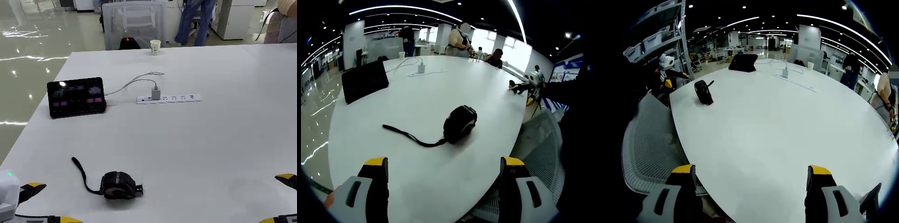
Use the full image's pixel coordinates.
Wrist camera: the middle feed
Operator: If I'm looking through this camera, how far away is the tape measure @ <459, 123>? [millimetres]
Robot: ~204 mm
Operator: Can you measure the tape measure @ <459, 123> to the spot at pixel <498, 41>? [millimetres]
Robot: ~5939 mm
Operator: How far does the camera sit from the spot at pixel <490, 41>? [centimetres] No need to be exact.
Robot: ~411 cm
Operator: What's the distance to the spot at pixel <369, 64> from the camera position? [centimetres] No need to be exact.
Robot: ~30 cm
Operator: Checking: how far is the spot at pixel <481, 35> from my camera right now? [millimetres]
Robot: ~4226 mm
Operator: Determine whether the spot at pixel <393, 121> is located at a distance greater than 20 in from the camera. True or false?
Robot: false
